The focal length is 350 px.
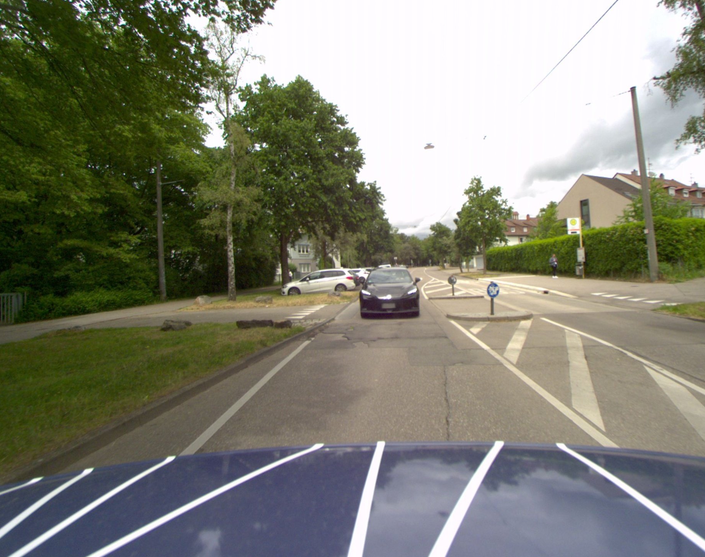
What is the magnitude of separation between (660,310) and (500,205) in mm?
24709

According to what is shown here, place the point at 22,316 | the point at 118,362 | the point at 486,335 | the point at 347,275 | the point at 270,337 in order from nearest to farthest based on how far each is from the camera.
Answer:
the point at 118,362
the point at 270,337
the point at 486,335
the point at 22,316
the point at 347,275

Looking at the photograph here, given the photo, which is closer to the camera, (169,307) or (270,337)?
(270,337)

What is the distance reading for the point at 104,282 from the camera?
1776 centimetres

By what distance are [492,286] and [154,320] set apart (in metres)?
21.9

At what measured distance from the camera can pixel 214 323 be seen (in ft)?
38.9

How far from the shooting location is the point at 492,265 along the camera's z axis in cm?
4472

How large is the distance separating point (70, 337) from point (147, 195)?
18.3 meters

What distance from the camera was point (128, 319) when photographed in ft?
48.9

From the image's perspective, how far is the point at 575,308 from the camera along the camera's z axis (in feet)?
42.9

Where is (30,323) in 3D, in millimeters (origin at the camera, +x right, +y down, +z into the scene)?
(-13484, 1867, 16172)

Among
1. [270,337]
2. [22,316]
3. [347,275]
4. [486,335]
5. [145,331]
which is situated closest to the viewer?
[270,337]

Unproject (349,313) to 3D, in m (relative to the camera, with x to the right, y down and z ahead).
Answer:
(-0.03, 1.23, 12.51)

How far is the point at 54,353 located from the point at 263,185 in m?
13.8

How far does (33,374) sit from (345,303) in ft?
36.7

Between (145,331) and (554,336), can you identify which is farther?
(145,331)

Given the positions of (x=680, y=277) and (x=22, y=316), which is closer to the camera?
(x=680, y=277)

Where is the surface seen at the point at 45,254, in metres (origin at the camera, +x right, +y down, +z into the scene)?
(-13.49, -1.11, 16.80)

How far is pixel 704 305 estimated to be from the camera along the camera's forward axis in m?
10.6

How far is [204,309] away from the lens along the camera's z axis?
16184 millimetres

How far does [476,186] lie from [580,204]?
1991cm

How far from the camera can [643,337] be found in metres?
7.79

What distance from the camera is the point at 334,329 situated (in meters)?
9.72
